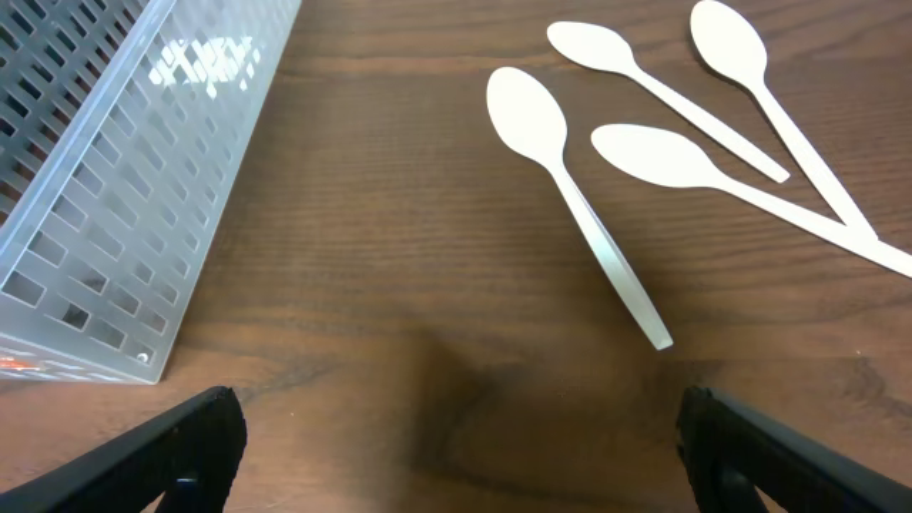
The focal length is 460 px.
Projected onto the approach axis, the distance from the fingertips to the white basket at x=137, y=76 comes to 11.7 centimetres.
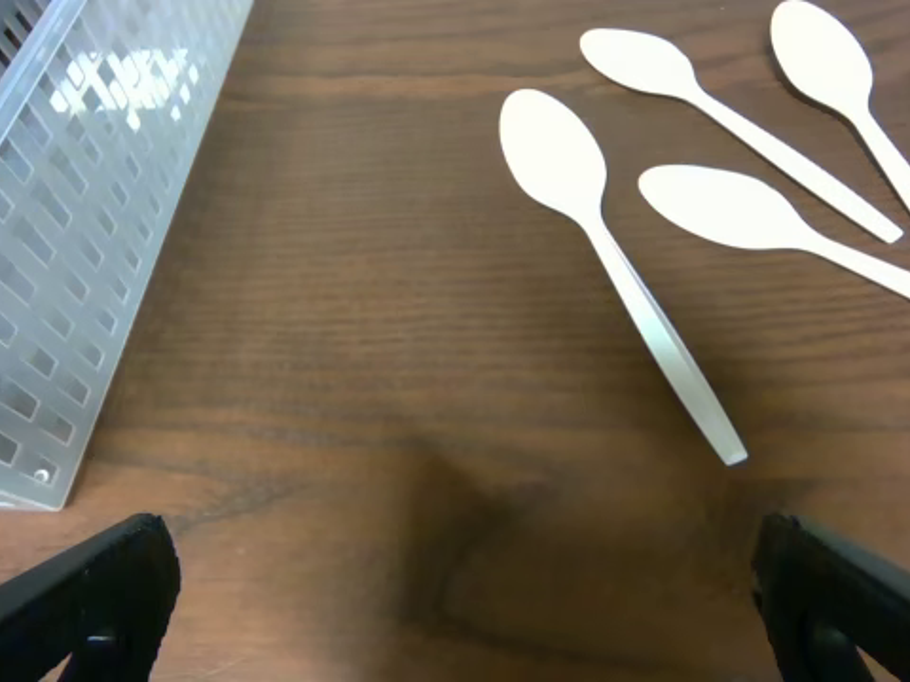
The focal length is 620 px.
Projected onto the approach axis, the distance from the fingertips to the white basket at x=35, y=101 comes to 11.7 centimetres.
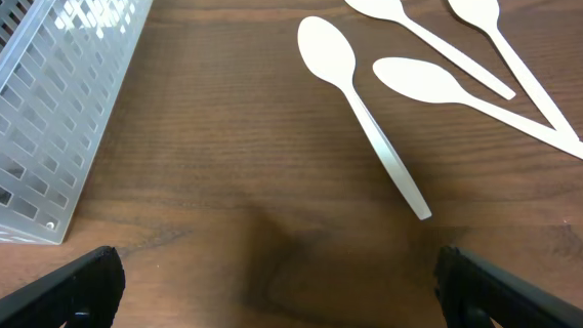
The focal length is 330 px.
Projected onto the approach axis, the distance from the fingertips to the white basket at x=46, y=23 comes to 11.6 centimetres.
